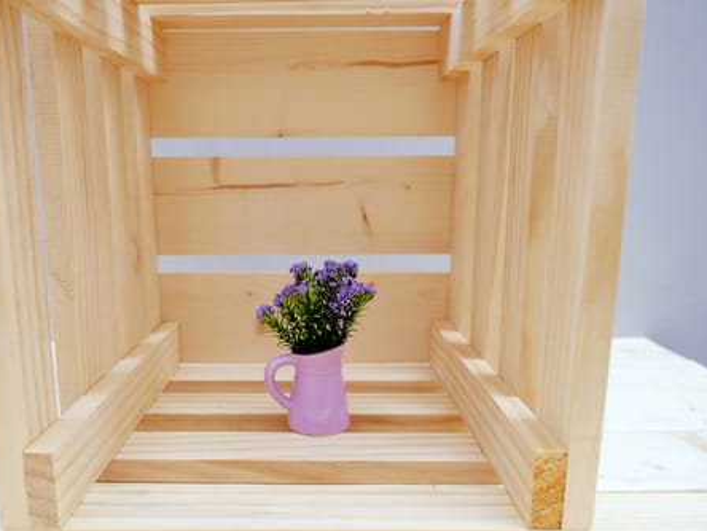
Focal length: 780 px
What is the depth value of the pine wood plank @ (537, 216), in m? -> 0.542 m.
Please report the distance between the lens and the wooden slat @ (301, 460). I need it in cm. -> 57.2 cm.
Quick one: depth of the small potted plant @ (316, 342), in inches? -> 23.9 in.
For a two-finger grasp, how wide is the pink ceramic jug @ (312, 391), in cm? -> 6.9 cm.
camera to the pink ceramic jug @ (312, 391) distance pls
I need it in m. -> 0.611 m.
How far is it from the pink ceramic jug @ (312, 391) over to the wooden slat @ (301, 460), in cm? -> 6.0 cm.
